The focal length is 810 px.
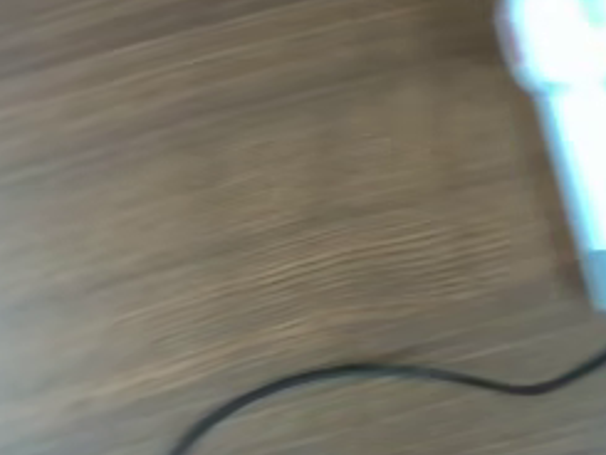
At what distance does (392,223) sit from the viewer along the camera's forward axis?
0.364 meters

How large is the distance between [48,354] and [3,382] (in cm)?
2.3

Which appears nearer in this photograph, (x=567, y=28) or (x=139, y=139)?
(x=567, y=28)

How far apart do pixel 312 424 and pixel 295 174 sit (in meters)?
0.113

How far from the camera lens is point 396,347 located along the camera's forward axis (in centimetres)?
36.1

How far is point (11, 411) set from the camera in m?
0.359

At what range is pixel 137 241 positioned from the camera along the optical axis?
0.362 meters

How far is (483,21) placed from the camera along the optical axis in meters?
0.368

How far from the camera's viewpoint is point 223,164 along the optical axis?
0.364m

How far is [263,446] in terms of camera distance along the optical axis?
1.179 ft

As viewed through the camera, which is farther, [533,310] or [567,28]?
[533,310]

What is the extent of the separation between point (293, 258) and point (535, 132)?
0.125 meters

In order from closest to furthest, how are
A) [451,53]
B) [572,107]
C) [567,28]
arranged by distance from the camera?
[567,28]
[572,107]
[451,53]

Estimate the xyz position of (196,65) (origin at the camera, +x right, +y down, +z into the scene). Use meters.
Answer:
(-0.047, -0.072, 0.366)

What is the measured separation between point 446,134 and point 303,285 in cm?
9.5

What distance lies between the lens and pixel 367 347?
0.361 meters

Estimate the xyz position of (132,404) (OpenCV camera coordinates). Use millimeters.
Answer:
(-76, 79, 359)

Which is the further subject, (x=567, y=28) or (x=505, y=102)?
(x=505, y=102)

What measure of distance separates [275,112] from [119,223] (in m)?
0.085

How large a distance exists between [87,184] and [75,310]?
5.6cm

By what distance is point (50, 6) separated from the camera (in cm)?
36.7

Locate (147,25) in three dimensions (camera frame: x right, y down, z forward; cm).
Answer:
(-6.9, -9.0, 36.7)

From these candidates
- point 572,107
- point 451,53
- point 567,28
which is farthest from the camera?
point 451,53
